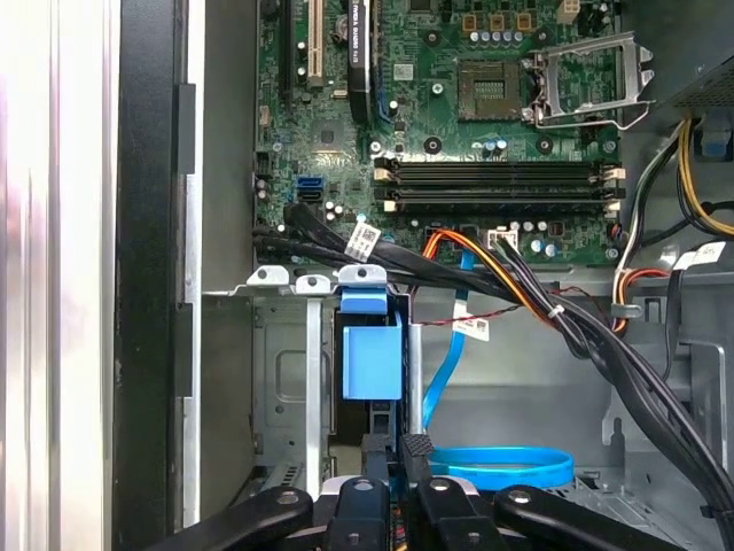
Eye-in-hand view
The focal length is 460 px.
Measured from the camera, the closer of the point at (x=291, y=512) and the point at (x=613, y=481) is the point at (x=291, y=512).
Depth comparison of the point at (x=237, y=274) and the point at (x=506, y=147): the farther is the point at (x=506, y=147).
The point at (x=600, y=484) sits 30.6 centimeters from the camera.
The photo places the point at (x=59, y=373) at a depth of 32.9 centimeters.
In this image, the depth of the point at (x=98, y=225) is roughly 33.2 centimeters.
